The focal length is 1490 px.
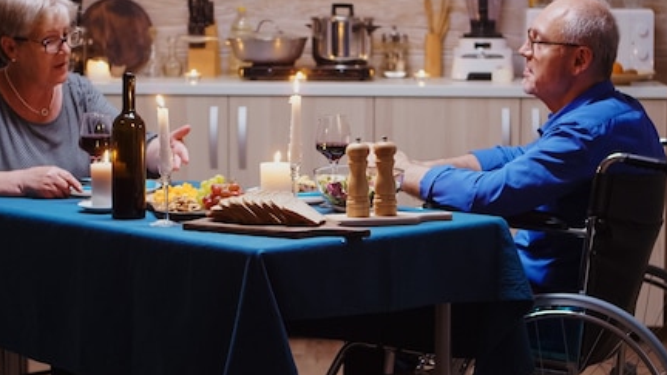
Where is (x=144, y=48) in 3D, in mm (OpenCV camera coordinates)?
(-724, -532, 5696)

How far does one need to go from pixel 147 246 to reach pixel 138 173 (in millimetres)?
239

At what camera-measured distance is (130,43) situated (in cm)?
569

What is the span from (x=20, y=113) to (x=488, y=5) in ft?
8.19

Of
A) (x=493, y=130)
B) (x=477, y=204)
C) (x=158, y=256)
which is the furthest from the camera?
(x=493, y=130)

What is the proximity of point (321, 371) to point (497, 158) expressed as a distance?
4.93 ft

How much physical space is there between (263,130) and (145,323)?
2648mm

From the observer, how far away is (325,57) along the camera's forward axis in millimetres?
5452

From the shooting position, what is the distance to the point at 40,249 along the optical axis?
9.40 feet

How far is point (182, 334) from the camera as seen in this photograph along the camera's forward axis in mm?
2582

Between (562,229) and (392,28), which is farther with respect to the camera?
(392,28)

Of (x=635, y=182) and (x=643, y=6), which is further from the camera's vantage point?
(x=643, y=6)

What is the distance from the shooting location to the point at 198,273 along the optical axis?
2535 millimetres

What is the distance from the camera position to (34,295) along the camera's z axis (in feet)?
9.54

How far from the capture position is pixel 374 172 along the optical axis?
2.90 meters

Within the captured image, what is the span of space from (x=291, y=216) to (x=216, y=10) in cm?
320

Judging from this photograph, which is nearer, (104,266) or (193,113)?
(104,266)

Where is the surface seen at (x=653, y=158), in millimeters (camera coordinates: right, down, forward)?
(658, -60, 3079)

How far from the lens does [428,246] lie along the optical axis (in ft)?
8.84

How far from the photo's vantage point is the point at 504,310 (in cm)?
287

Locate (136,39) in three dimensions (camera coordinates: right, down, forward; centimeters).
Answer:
(-75, -57, 569)

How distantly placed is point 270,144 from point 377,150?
2.57 metres

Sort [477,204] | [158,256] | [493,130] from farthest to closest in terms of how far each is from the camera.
[493,130] → [477,204] → [158,256]
